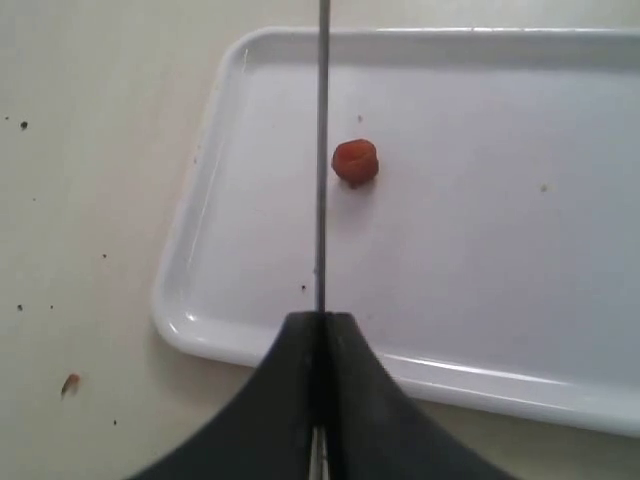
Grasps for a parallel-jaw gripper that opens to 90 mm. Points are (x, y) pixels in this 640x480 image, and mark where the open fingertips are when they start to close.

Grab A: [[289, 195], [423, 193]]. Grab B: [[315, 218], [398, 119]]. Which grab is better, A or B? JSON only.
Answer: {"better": "B", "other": "slips"}

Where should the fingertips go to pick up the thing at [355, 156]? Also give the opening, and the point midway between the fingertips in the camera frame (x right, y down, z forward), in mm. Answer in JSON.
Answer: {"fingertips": [[315, 181], [398, 156]], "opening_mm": 45, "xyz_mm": [20, -26, 258]}

